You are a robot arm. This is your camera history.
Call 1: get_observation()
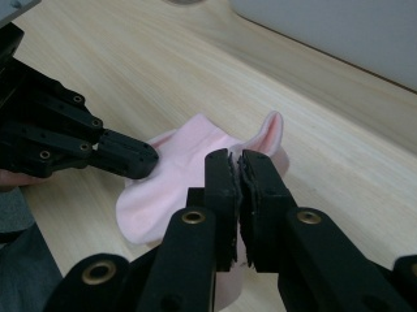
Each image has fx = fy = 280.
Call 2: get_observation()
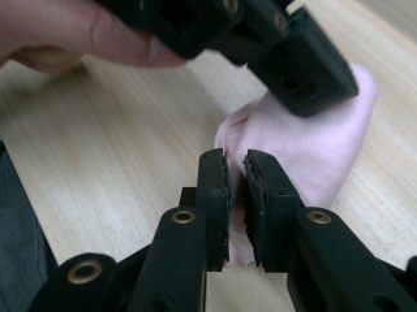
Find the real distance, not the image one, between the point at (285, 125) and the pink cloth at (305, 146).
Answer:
13 millimetres.
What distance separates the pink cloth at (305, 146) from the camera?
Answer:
110 millimetres.
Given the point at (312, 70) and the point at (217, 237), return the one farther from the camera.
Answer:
The point at (312, 70).
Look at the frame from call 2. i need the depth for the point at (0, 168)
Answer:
216 millimetres.
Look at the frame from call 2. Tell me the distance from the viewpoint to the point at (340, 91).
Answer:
101 millimetres.
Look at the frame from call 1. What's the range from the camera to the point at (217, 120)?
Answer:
226 millimetres.
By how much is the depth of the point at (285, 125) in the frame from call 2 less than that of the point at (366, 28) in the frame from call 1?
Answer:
71 millimetres.
